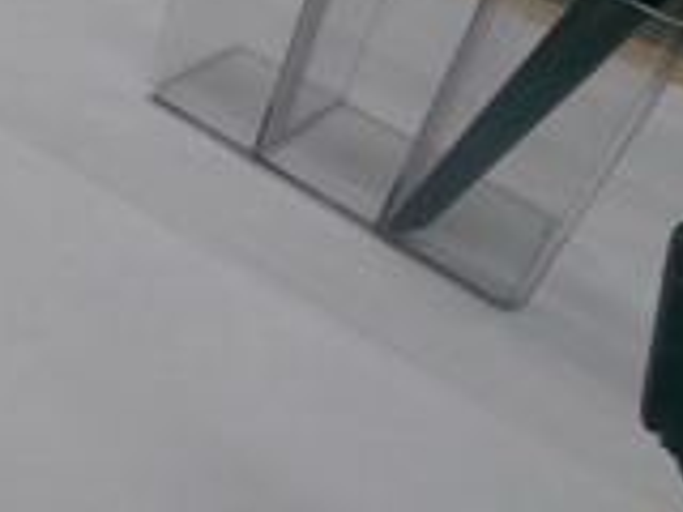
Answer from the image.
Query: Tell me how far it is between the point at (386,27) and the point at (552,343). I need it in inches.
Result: 3.7 inches.
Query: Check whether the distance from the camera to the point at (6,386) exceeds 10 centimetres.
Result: Yes.
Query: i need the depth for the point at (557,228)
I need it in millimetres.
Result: 242 millimetres.
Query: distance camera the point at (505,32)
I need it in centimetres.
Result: 22.1 centimetres.
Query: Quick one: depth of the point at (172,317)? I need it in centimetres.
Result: 21.3 centimetres.
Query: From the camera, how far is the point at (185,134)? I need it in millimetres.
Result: 273 millimetres.
